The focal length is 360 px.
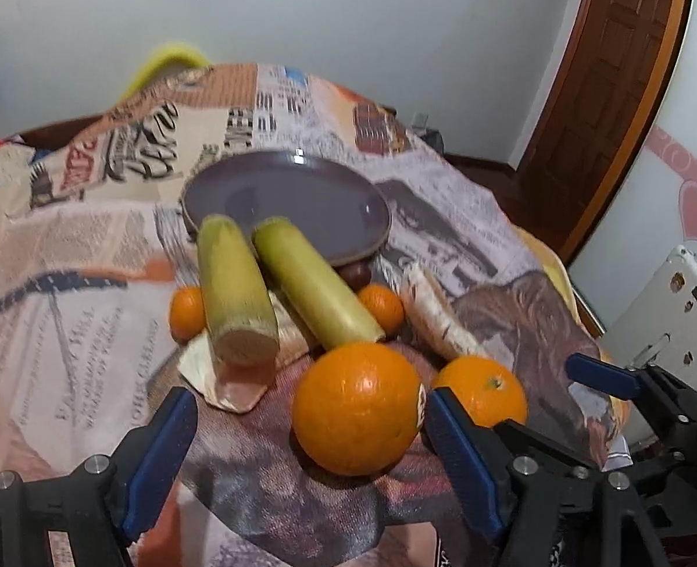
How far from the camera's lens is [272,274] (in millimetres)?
227

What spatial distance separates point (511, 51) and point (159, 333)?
2253 mm

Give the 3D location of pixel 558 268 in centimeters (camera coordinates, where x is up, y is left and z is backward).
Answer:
(2.4, -30.0, -44.8)

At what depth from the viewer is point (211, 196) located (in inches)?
12.31

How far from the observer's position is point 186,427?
0.09m

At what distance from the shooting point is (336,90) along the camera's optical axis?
688 millimetres

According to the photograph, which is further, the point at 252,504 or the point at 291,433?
the point at 291,433

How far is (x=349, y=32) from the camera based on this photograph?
1.32m

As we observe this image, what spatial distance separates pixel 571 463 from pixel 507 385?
7.6 cm

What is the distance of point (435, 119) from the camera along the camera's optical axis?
1.84m

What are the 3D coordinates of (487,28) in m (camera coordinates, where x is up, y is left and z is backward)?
(1.368, -0.783, -1.458)

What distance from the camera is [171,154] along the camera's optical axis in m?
0.41

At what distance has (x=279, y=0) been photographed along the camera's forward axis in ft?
3.61

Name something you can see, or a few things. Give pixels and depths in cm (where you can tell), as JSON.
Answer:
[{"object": "white appliance", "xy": [672, 302]}, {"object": "stickered orange", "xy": [357, 407], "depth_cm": 14.1}, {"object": "wooden door", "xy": [608, 57]}, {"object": "pale peeled pomelo wedge", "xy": [434, 313], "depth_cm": 22.1}, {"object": "empty purple plate", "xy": [300, 197], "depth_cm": 35.4}]

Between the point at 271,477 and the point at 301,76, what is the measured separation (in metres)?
0.75

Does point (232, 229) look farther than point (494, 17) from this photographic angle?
No

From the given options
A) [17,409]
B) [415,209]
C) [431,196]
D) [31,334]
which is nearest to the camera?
[17,409]

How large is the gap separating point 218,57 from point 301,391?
1.52 meters
